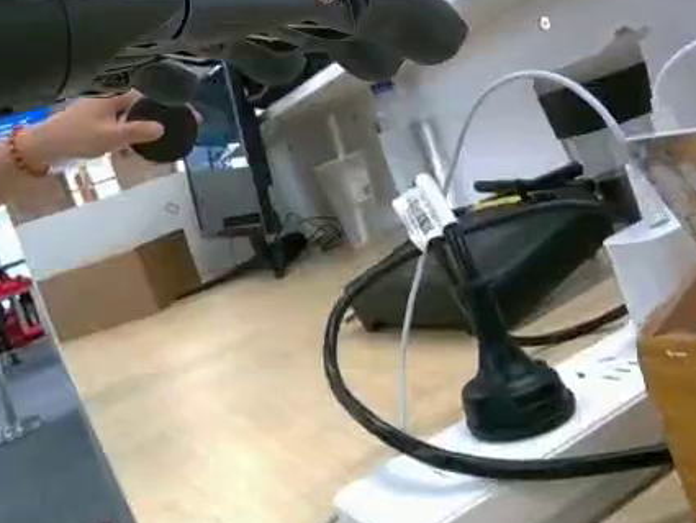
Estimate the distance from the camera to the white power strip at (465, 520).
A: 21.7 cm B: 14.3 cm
A
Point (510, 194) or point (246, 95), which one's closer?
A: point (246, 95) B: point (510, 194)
B
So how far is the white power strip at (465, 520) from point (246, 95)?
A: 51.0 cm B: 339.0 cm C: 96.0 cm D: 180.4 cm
C
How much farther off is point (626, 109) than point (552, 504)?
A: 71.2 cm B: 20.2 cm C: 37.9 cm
C
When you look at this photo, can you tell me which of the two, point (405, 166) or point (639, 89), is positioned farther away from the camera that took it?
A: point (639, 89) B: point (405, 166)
B
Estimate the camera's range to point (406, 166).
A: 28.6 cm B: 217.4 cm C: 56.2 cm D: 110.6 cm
D
